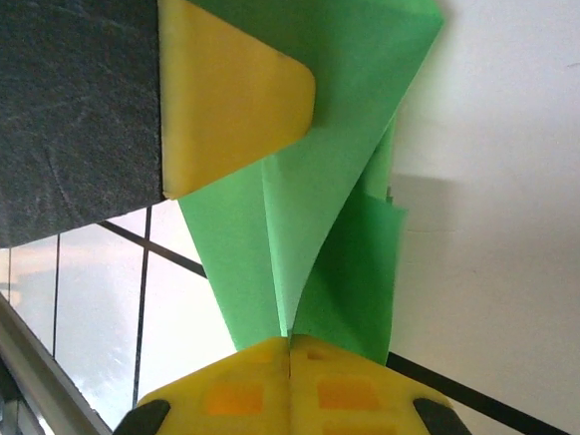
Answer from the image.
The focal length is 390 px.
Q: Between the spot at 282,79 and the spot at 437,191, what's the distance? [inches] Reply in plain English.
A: distance from the spot at 282,79 to the spot at 437,191 is roughly 1.6 inches
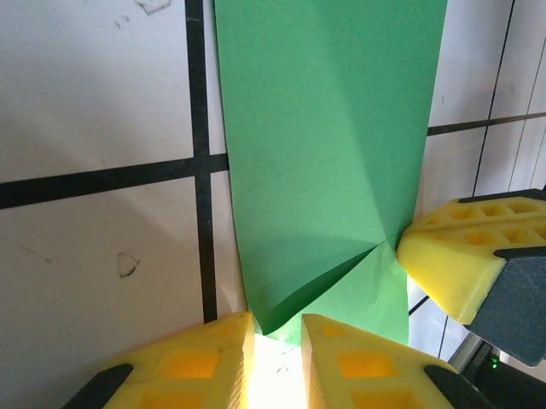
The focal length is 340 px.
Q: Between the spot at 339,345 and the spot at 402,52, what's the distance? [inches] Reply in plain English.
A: distance from the spot at 339,345 to the spot at 402,52 is roughly 3.9 inches
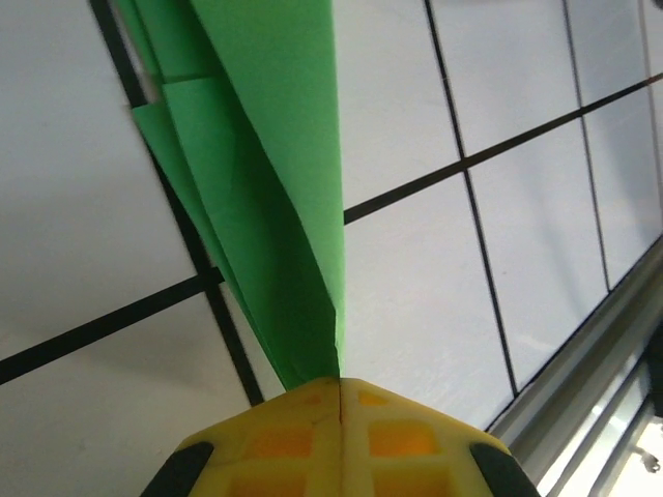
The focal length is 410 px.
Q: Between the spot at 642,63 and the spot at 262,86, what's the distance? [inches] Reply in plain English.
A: distance from the spot at 642,63 to the spot at 262,86 is roughly 10.6 inches
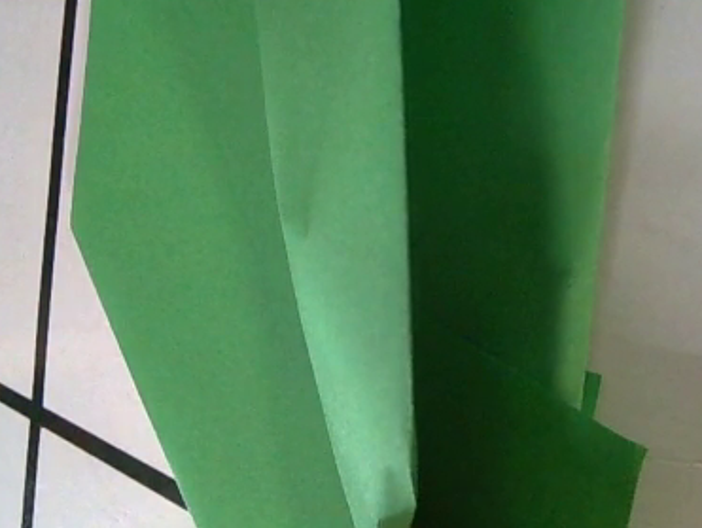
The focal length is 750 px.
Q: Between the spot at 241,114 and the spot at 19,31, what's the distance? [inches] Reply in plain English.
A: distance from the spot at 241,114 to the spot at 19,31 is roughly 2.7 inches
